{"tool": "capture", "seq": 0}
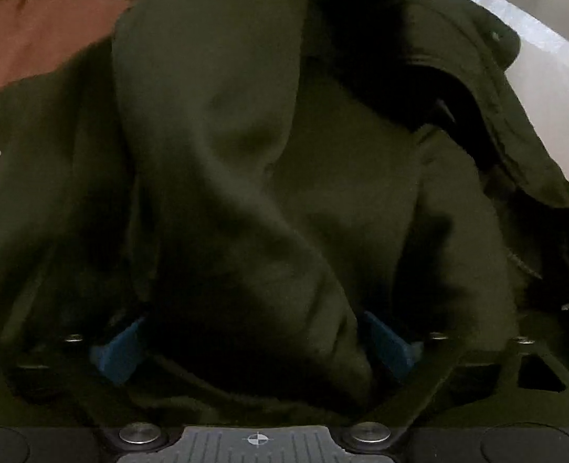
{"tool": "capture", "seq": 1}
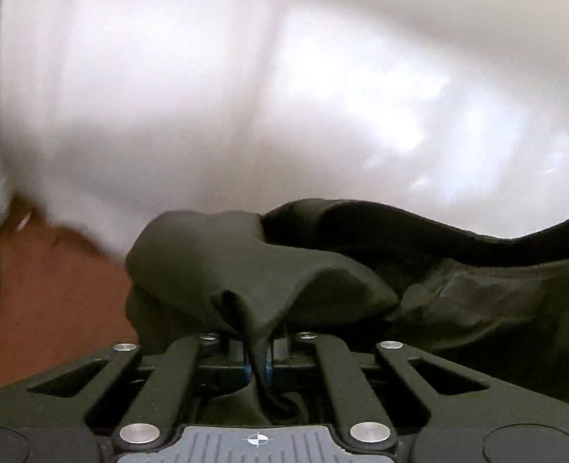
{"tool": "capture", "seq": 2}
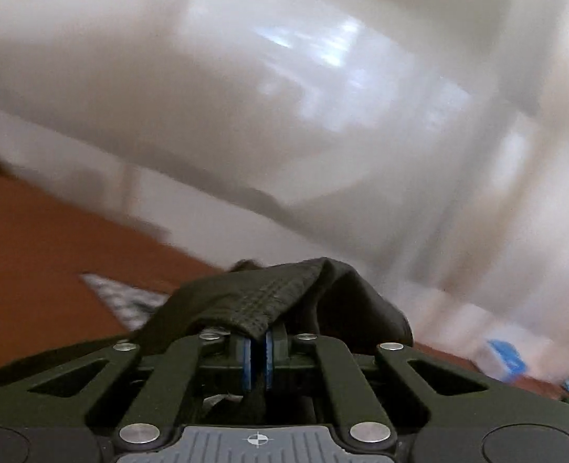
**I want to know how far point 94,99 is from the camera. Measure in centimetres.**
Around 53.1 cm

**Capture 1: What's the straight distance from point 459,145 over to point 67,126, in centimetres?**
Around 57.7 cm

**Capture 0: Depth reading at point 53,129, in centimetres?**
Around 11.4 cm

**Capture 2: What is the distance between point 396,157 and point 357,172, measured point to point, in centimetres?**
Around 6.5 cm

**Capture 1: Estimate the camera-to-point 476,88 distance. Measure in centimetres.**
Around 38.1 cm

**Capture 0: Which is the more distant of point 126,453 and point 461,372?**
Point 461,372

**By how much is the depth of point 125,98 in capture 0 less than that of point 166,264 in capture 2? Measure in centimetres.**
49.8 cm

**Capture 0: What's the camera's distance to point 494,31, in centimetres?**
Around 22.5 cm

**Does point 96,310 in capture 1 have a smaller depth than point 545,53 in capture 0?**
Nope

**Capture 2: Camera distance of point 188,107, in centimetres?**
Around 54.3 cm

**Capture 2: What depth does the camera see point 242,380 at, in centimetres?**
Around 9.4 cm

